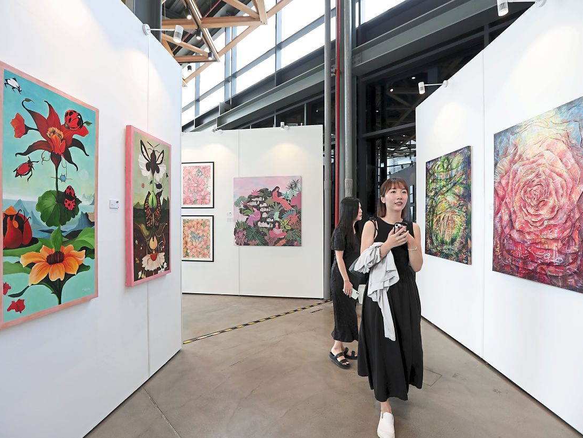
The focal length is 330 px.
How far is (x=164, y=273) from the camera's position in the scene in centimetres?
332

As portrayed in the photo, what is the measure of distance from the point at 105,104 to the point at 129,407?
7.84ft

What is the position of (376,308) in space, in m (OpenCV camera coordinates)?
(0.62, 0.65, 2.37)

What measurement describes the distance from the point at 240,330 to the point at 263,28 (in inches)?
284

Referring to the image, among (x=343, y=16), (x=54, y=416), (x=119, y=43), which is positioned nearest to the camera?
(x=54, y=416)

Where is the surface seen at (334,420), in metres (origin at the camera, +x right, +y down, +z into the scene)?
(0.33, 1.51, 2.45)

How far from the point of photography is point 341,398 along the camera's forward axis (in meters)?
2.74

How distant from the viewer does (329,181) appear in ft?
20.4

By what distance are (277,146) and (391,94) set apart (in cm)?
231

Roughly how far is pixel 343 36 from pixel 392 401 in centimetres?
600

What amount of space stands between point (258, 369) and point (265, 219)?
3387 mm

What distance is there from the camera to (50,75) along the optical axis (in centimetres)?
200

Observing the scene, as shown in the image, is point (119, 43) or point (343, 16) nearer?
point (119, 43)

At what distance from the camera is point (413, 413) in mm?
2486

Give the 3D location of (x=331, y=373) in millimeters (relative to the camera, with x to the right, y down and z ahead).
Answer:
(394, 1511, 3187)

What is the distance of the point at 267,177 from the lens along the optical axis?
20.8 feet

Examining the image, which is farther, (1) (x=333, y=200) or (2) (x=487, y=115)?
(1) (x=333, y=200)

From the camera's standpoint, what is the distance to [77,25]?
7.21ft

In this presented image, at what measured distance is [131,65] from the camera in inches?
111

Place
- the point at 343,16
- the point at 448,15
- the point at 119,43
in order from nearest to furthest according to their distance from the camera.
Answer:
the point at 119,43, the point at 448,15, the point at 343,16

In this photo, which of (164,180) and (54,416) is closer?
(54,416)

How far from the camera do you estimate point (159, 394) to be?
2.82 metres

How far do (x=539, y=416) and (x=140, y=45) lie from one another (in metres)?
4.46
